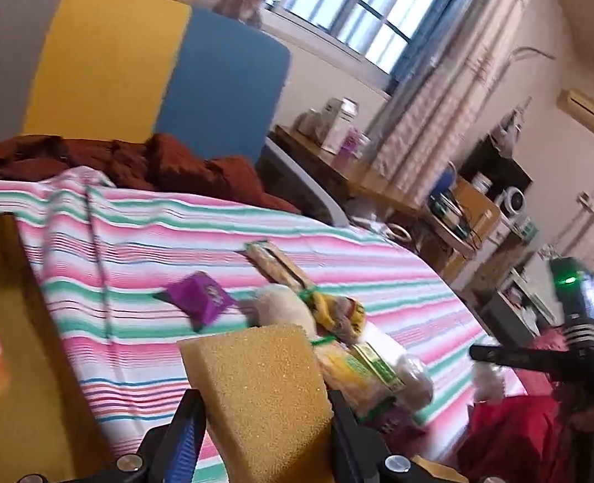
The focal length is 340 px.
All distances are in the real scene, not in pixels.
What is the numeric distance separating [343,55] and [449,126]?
0.61 metres

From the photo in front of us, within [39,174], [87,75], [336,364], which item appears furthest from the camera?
[87,75]

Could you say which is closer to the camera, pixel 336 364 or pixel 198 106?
pixel 336 364

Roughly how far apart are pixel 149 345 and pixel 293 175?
2.596 ft

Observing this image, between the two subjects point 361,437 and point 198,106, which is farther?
point 198,106

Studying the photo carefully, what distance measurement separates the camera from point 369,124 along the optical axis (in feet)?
5.36

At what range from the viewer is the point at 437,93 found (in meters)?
1.45

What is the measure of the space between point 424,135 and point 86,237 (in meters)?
1.57

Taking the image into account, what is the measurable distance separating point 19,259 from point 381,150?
1.60 meters

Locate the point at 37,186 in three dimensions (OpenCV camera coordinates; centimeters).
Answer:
(-34.2, -9.3, 35.9)

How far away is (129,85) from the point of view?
75.8 centimetres

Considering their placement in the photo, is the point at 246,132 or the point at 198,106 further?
the point at 246,132

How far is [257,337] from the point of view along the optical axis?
11.2 centimetres

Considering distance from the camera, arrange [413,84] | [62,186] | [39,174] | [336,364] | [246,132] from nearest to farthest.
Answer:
[336,364], [62,186], [39,174], [246,132], [413,84]

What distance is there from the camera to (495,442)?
29.5 cm

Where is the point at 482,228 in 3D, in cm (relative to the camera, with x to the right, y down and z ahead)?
(117.1, -12.8, 193.6)

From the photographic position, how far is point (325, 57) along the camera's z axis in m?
1.36

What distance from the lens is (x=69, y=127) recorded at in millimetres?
709

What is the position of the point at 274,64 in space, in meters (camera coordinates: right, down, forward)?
(-0.059, -0.581, 0.999)

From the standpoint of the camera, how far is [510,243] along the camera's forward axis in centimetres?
241.0

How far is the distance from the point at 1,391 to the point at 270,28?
4.480 ft

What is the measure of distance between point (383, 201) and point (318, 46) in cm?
74.2

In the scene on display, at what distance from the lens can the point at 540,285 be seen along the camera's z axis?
226.8 centimetres
